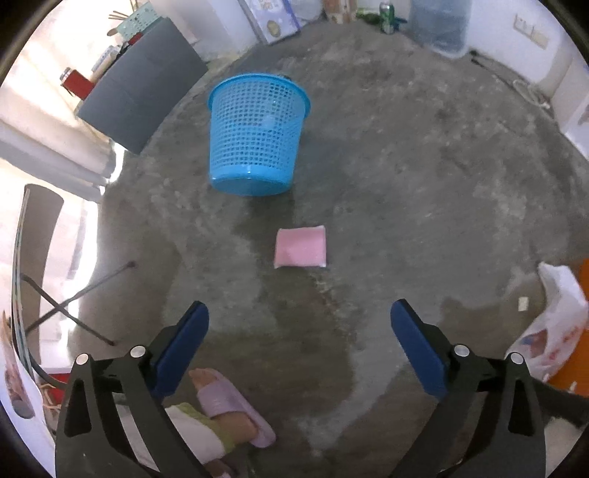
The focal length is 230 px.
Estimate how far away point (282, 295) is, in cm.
45.6
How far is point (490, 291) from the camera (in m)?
0.358
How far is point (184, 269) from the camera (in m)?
0.529
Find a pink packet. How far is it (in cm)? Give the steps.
Position in the image: (301, 247)
Endpoints: (275, 247), (326, 246)
Apparent size = √((326 − 275)² + (247 − 246)²) = 51 px
Physical size ≈ 10.7 cm
Distance from the camera = focal length × physical size ÷ apparent size = 230 × 10.7 ÷ 51 = 48.3 cm
